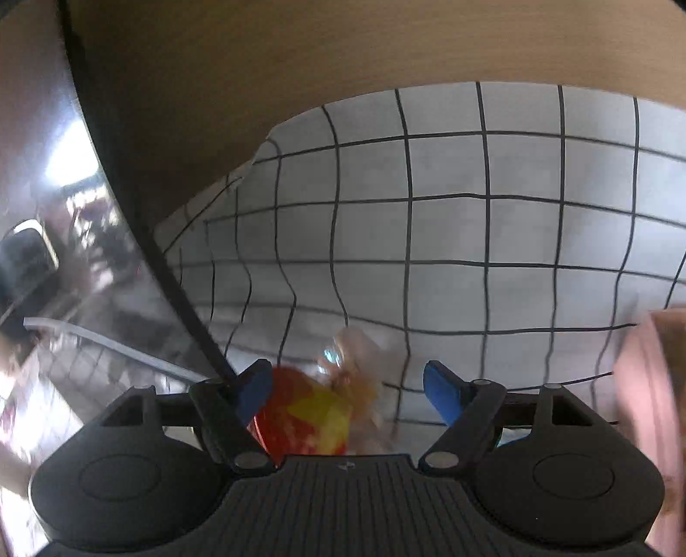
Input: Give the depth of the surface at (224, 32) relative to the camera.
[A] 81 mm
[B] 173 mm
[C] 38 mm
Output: B
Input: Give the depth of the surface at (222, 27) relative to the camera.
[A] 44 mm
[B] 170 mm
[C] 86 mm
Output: B
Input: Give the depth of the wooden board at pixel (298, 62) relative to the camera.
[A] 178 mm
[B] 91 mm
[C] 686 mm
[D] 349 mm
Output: A
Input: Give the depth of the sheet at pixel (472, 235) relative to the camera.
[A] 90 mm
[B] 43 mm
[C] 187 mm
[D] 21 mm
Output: C
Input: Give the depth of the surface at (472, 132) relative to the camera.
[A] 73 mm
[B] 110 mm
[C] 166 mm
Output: C
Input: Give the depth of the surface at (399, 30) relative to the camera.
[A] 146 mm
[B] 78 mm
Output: A
